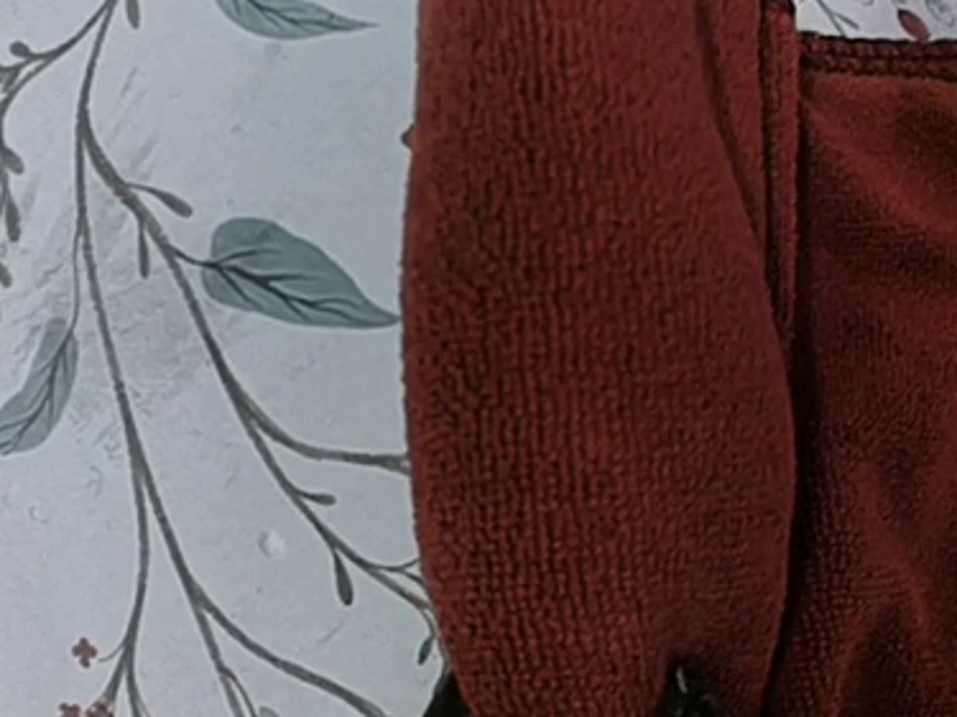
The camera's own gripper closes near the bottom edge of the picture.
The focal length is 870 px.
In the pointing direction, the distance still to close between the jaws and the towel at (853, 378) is 5 cm.
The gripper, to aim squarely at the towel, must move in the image up.
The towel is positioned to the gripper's right.
